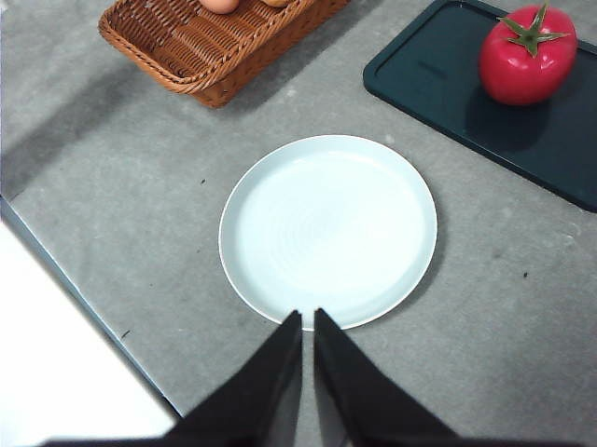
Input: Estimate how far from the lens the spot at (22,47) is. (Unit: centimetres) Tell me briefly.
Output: The spot at (22,47) has a depth from the camera of 58.7 centimetres.
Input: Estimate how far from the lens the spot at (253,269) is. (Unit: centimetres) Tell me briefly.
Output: The spot at (253,269) has a depth from the camera of 36.3 centimetres.
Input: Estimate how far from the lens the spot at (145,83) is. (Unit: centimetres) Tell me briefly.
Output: The spot at (145,83) has a depth from the camera of 50.5 centimetres.
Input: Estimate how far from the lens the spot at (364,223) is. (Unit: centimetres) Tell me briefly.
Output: The spot at (364,223) has a depth from the camera of 36.7 centimetres.
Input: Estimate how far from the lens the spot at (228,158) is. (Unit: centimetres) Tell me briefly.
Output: The spot at (228,158) has a depth from the camera of 43.1 centimetres.
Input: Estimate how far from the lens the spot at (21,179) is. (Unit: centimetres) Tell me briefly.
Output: The spot at (21,179) has a depth from the camera of 46.8 centimetres.
